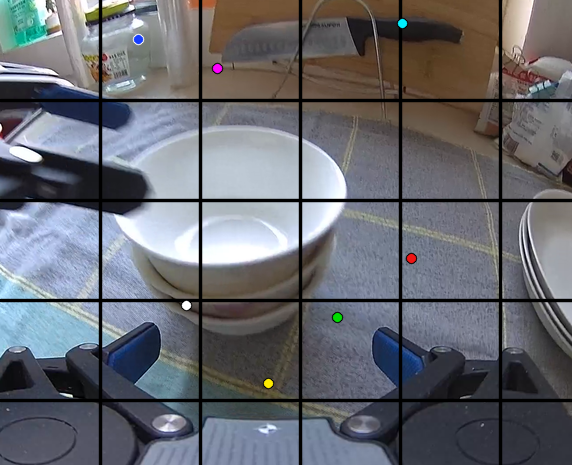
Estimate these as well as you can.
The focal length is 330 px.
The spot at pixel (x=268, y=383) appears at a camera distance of 17.6 centimeters.
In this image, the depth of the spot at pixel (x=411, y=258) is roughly 23.9 centimeters.
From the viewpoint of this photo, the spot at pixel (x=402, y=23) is 28.9 centimeters away.
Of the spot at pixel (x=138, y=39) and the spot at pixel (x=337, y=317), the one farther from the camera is the spot at pixel (x=138, y=39).
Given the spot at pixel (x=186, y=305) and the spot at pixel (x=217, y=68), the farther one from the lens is the spot at pixel (x=217, y=68).
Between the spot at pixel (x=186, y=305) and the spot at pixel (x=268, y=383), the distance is 7.2 centimeters.
